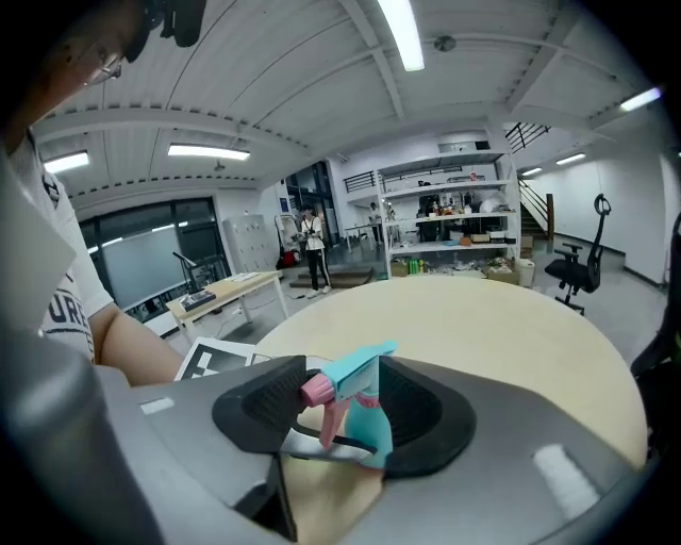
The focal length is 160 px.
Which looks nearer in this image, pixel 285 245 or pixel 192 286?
pixel 192 286

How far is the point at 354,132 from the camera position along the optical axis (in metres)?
2.328

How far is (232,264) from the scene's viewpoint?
3.339 m

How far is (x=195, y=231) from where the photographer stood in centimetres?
277.7

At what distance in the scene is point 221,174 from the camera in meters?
2.656

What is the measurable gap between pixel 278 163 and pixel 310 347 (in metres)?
4.005

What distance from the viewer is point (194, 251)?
279.0 cm

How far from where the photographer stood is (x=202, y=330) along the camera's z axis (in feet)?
6.810

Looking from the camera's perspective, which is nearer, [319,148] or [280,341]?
[280,341]

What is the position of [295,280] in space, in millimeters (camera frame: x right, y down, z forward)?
(-1085, 120, 3716)

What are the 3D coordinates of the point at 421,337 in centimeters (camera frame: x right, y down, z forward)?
(21.0, 16.3, 37.7)

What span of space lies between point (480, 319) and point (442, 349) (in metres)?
0.176

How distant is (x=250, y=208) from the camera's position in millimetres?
3646

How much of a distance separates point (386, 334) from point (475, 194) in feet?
21.760

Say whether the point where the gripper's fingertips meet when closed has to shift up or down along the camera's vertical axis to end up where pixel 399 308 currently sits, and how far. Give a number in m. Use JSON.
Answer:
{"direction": "down", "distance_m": 0.062}

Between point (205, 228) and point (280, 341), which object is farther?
point (205, 228)

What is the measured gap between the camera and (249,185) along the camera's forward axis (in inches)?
137.09

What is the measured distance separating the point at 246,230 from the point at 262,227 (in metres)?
0.443

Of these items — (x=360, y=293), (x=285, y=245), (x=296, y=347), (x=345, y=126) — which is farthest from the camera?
(x=285, y=245)

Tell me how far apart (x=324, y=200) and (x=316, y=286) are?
4434 mm

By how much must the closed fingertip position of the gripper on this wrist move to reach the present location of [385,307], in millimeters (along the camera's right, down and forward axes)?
(169, 62, 460)

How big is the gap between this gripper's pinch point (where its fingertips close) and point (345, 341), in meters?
0.353

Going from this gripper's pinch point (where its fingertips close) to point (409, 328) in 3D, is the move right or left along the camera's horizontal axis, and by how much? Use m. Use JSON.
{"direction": "right", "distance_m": 0.201}

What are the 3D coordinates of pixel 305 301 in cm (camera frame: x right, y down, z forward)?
(-59.3, 44.5, 265.1)

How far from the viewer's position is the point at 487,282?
1.761 feet

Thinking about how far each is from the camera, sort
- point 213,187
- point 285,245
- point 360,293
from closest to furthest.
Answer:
point 360,293
point 213,187
point 285,245

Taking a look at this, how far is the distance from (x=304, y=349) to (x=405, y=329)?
11.43 inches
